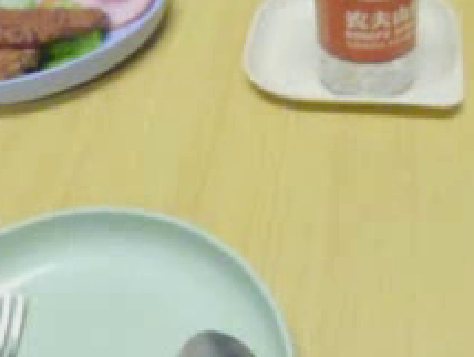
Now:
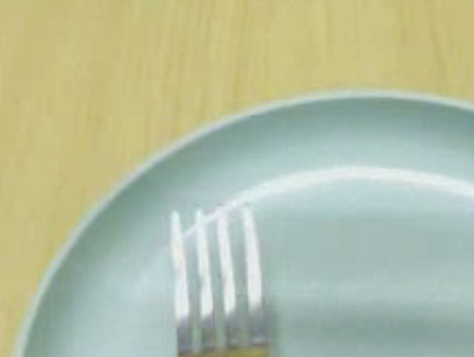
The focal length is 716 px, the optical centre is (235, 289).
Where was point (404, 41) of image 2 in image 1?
[183, 170]
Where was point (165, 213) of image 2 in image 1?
out of view
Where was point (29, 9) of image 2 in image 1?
out of view
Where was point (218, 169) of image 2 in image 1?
[15, 257]
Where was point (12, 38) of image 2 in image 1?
out of view
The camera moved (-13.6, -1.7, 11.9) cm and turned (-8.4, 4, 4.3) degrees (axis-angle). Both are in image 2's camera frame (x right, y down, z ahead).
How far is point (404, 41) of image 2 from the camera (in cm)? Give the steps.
Same point in image 1: (183, 170)
Lens distortion: too large to triangulate
Depth ≈ 27.3 cm
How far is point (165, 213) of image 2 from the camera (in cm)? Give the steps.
Same point in image 1: out of view, so can't triangulate
Depth ≈ 22.2 cm
